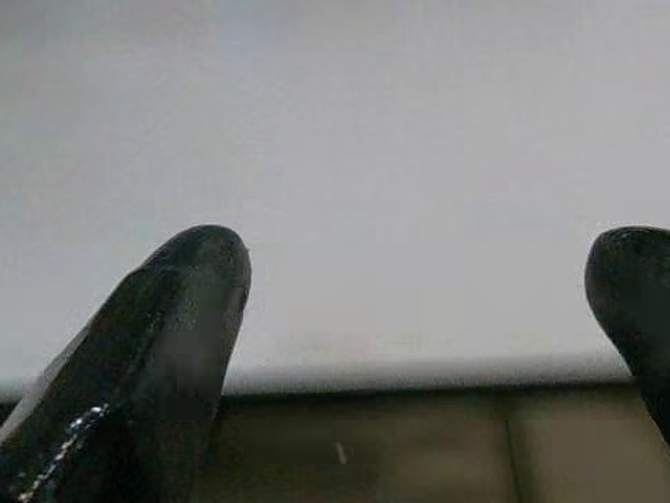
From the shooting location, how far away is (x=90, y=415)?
0.059 metres

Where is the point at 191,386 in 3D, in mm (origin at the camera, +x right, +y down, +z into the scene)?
(-18, 17, 74)

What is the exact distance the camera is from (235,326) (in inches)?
3.85

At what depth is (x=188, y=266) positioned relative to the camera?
0.081m

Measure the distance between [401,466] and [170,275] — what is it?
2.851ft

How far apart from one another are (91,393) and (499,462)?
0.897 meters

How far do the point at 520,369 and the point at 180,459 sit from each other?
0.098m

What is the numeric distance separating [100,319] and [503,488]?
88.0 cm

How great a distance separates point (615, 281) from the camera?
0.090 meters

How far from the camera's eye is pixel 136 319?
70mm

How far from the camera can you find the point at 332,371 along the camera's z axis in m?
0.153

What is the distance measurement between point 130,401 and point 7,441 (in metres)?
0.011

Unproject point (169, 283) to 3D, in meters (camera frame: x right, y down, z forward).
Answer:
(-0.022, 0.004, 0.076)

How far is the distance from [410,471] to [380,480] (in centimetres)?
4.8

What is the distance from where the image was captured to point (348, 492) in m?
0.859

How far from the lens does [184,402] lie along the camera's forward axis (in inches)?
2.85

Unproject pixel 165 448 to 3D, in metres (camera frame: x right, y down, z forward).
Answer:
(-0.020, 0.023, 0.069)

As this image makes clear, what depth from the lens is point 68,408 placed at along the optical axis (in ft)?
0.196
